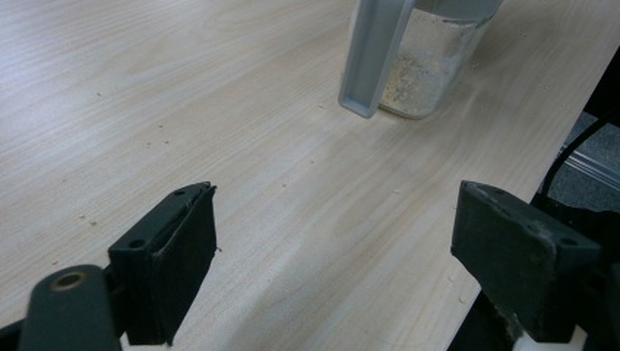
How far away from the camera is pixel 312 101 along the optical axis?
0.684ft

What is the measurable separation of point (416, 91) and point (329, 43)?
0.312 ft

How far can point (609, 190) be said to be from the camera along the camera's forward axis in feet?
3.303

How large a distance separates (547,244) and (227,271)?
0.385 feet

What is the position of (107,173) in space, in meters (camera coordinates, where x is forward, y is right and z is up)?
(0.164, -0.105, 0.001)

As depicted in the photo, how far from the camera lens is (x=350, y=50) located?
0.154 metres

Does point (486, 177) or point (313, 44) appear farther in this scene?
point (313, 44)

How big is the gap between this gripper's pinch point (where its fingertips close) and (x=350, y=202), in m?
0.054

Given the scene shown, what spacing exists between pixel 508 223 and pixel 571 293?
1.8 centimetres

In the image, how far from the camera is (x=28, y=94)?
0.190 meters

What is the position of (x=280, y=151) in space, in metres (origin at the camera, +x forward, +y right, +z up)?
(0.182, -0.017, 0.014)

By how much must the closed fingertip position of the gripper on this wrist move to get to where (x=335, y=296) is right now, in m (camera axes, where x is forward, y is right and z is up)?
(0.024, 0.001, -0.045)

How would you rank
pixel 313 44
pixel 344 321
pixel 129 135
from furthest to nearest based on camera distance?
pixel 313 44 > pixel 129 135 > pixel 344 321

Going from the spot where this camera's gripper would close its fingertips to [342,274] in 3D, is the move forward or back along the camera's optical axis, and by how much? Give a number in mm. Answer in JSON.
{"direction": "forward", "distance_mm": 30}

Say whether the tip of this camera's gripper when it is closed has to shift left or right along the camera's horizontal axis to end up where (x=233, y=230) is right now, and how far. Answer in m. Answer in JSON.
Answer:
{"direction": "left", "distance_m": 0.046}

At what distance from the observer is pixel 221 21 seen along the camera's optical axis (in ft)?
0.837

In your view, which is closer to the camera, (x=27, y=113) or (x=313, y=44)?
(x=27, y=113)

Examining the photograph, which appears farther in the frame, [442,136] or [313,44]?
[313,44]

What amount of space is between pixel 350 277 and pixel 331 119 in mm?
100

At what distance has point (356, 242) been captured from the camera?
6.04 inches

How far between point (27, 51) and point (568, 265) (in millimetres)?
302

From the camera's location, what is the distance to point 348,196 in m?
0.168

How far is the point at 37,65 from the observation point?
20.7cm

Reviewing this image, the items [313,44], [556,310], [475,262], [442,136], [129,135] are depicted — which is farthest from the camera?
[313,44]

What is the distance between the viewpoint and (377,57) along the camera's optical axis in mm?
149

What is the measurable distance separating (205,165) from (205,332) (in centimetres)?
8.3

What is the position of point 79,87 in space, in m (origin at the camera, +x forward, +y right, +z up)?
(0.198, -0.145, 0.056)
